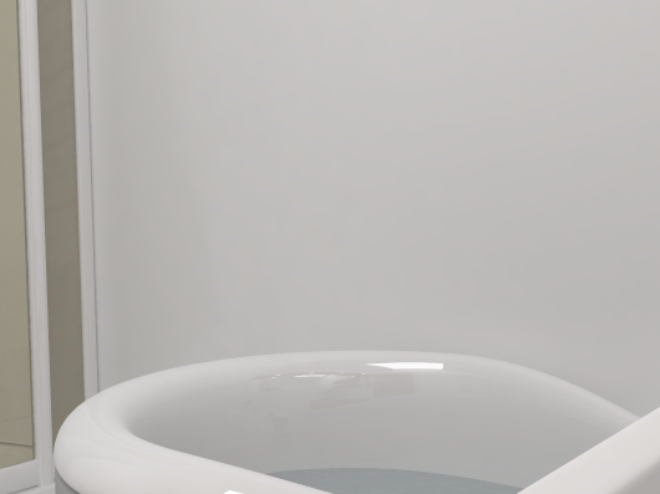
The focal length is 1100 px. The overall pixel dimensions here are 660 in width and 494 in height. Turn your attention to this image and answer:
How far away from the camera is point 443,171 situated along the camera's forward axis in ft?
7.67

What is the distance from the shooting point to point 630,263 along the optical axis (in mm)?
2130

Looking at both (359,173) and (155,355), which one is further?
(155,355)

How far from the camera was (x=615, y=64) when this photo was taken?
211cm

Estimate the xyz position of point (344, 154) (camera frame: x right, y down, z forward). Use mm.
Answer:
(31, -206, 2471)

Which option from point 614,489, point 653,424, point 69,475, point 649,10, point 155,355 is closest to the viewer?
point 614,489

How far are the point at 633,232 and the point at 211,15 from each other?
3.75ft

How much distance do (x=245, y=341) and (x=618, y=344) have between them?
0.92 meters

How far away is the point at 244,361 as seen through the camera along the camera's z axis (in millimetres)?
2197

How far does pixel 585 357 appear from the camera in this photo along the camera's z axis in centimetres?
220

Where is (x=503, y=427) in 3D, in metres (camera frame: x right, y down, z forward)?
(0.33, 0.34, 2.13)

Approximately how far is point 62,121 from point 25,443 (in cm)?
82

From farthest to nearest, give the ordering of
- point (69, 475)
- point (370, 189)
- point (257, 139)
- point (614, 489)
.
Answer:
point (257, 139) > point (370, 189) > point (69, 475) > point (614, 489)

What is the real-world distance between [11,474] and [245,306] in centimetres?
71

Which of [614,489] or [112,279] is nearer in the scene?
[614,489]

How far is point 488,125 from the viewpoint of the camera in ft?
7.45

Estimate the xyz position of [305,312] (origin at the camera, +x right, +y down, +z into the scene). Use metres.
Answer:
(-0.06, 0.15, 2.57)

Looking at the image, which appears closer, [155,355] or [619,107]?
[619,107]

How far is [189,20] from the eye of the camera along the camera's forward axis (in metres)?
2.69

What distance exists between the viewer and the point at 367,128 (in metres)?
2.43

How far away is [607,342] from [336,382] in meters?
0.53

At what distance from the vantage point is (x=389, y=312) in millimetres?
2439

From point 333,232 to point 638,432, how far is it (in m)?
1.97
